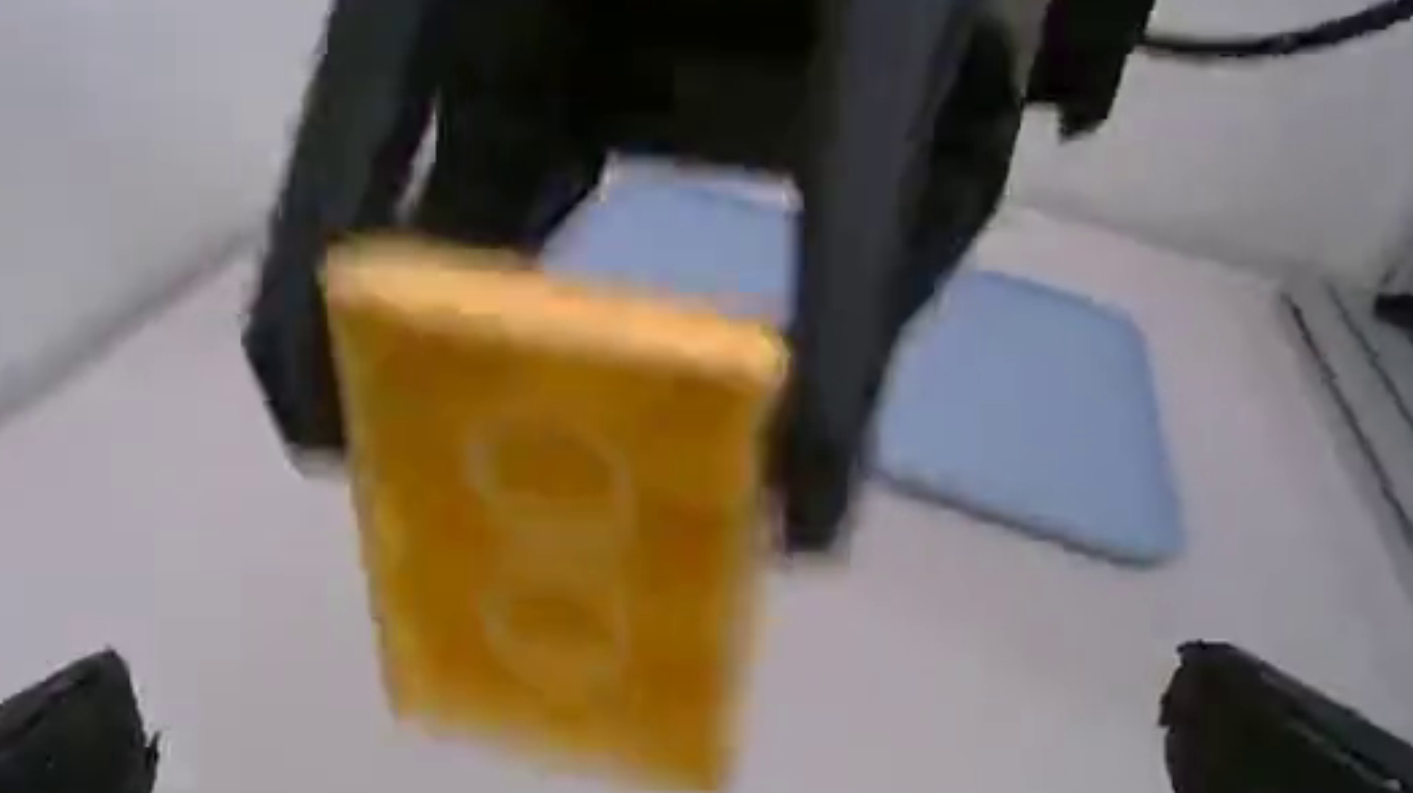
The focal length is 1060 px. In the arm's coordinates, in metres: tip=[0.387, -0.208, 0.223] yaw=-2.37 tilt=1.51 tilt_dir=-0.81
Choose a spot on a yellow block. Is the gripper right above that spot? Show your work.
Yellow block: pixel (553, 518)
Spot straight below the gripper: (659, 707)
Error right in the picture ≈ -0.011 m
Error up in the picture ≈ -0.006 m (measured parallel to the ground, though from here the point appears above the landing spot)
Picture right, in the arm's axes = (cos(yaw), sin(yaw)) = (cos(-2.37), sin(-2.37)) = (-0.717, -0.697)
Picture up, in the arm's axes = (-sin(yaw), cos(yaw)) = (0.697, -0.717)
Move = error right · picture right + error up · picture up = -0.011 · (-0.717, -0.697) + (-0.006) · (0.697, -0.717) = (0.004, 0.012) m
Target = tip + move = (0.387, -0.208) + (0.004, 0.012) = (0.391, -0.196) m
Distance to move = √(0.004² + 0.012²) = 0.013 m
Lined up (within 0.02 m)? 0.013 < 0.02, so yes
